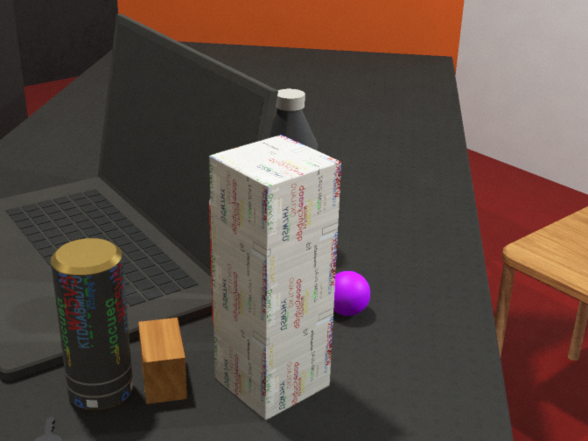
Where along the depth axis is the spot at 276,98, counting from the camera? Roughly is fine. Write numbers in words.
seventy-three centimetres
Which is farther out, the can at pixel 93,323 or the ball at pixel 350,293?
the ball
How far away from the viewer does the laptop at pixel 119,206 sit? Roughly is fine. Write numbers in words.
ninety-six centimetres
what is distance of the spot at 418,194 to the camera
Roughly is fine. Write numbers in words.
one hundred four centimetres
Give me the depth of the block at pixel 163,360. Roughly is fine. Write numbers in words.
sixty-five centimetres
